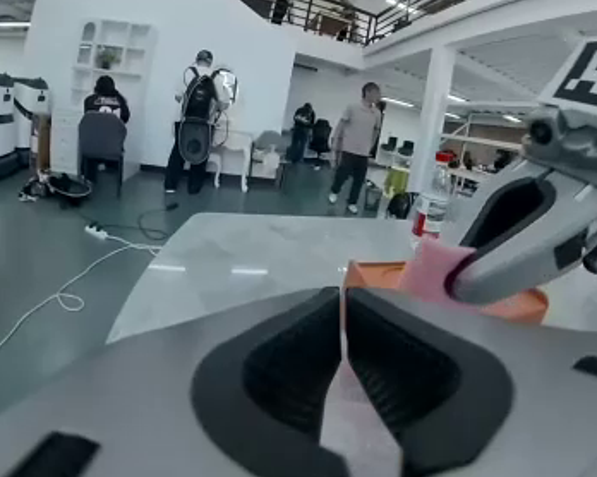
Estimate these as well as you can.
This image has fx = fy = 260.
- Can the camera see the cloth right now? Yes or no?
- yes
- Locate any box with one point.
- x=520, y=307
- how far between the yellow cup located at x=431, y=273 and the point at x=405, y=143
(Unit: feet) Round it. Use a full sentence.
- I don't see a yellow cup.
